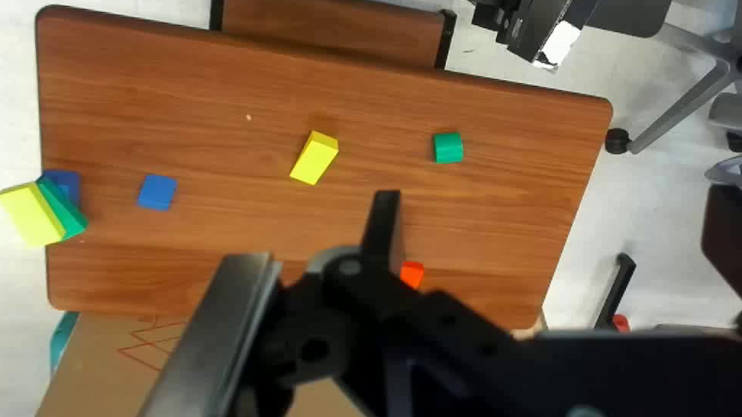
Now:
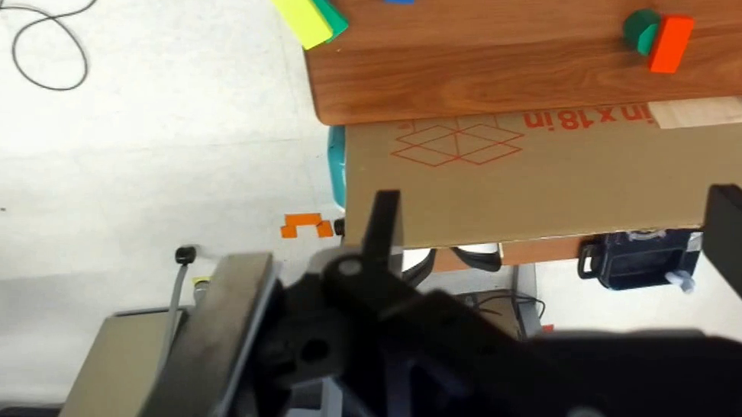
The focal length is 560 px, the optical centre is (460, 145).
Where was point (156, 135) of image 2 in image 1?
out of view
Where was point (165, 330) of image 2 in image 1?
out of view
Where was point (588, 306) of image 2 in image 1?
out of view
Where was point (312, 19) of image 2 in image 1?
[42, 223]
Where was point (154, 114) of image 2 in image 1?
out of view
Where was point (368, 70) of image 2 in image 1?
[112, 263]
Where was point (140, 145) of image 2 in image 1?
out of view
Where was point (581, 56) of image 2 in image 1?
hidden
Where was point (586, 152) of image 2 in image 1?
hidden
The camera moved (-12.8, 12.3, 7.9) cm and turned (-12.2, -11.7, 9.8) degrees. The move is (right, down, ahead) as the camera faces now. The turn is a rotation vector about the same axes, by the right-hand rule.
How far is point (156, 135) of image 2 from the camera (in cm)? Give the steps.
Match in image 1: out of view, so can't triangulate
Depth by eye ≈ 146.9 cm
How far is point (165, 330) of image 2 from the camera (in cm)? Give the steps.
Match in image 1: out of view, so can't triangulate
Depth by eye ≈ 176.1 cm
